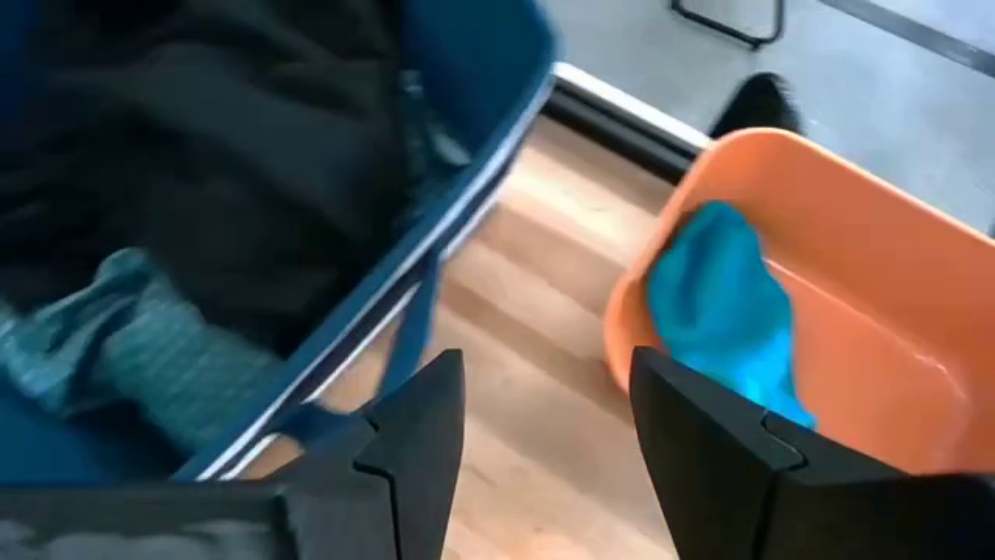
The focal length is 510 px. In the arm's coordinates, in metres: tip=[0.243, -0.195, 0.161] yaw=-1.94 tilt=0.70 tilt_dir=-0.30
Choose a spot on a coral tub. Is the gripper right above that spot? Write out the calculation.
Coral tub: at (840, 280)
Going straight down, the gripper lands at: (544, 420)
Gap right in the image: about 0.167 m
Gap up in the image: about 0.074 m
Image right, in the arm's axes = (cos(yaw), sin(yaw)) = (cos(-1.94), sin(-1.94)) = (-0.361, -0.933)
Image up, in the arm's axes = (-sin(yaw), cos(yaw)) = (0.933, -0.361)
Move = gap right * image right + gap up * image up = 0.167 * (-0.361, -0.933) + 0.074 * (0.933, -0.361) = (0.009, -0.183) m
New position = tip + move = (0.243, -0.195) + (0.009, -0.183) = (0.252, -0.378) m
Distance to move = sqrt(0.009^2 + (-0.183)^2) = 0.183 m
Lined up (within 0.02 m)? 0.183 >= 0.02, so no
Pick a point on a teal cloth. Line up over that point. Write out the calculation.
Teal cloth: at (725, 311)
Going straight down, the gripper lands at: (544, 420)
Gap right in the image: about 0.099 m
Gap up in the image: about 0.055 m
Image right, in the arm's axes = (cos(yaw), sin(yaw)) = (cos(-1.94), sin(-1.94)) = (-0.361, -0.933)
Image up, in the arm's axes = (-sin(yaw), cos(yaw)) = (0.933, -0.361)
Move = gap right * image right + gap up * image up = 0.099 * (-0.361, -0.933) + 0.055 * (0.933, -0.361) = (0.016, -0.112) m
New position = tip + move = (0.243, -0.195) + (0.016, -0.112) = (0.259, -0.307) m
Distance to move = sqrt(0.016^2 + (-0.112)^2) = 0.113 m
Lined up already (within 0.02 m)? 0.113 >= 0.02, so no
